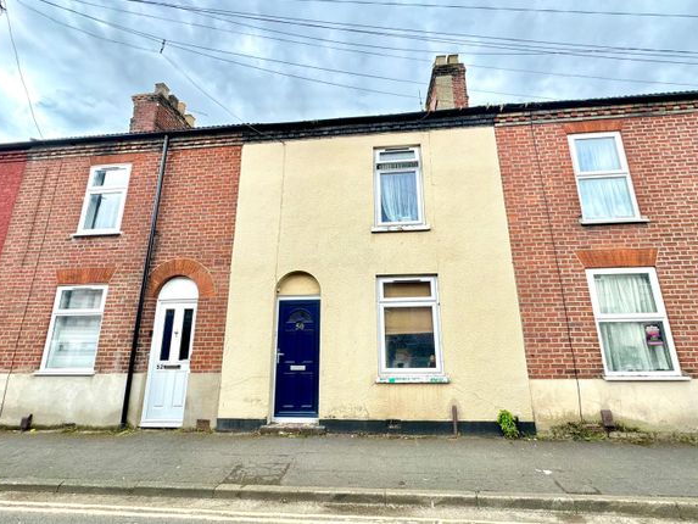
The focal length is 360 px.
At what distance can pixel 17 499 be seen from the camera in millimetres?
4421

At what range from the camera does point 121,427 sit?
6974 mm

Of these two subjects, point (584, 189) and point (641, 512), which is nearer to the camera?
point (641, 512)

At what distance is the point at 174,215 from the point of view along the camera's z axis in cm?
806

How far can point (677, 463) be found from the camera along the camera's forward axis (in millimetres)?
4610

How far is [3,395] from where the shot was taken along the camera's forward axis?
748 cm

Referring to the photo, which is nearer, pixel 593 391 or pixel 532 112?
pixel 593 391

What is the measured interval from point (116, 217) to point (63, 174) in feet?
5.91

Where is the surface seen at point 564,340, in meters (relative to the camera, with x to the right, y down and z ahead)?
(3.77, 1.37, 6.22)

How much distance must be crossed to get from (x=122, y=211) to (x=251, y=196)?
3003mm

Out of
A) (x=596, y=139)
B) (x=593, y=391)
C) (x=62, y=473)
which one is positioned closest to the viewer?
(x=62, y=473)

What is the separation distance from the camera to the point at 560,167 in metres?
7.03

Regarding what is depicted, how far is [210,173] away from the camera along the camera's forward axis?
8.23 m

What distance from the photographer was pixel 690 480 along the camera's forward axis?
4.10 meters

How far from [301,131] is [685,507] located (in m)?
8.35

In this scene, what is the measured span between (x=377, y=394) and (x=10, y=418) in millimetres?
7186

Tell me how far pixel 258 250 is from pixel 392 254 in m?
2.73

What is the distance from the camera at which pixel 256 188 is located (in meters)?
7.94

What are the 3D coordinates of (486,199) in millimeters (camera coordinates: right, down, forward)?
(2713, -1233, 7061)

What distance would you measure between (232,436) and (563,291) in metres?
6.38

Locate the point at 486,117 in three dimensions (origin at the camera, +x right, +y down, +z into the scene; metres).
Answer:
(2.88, -3.01, 7.49)

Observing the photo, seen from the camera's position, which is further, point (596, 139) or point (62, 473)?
point (596, 139)

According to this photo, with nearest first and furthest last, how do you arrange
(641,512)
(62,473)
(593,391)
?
(641,512) < (62,473) < (593,391)
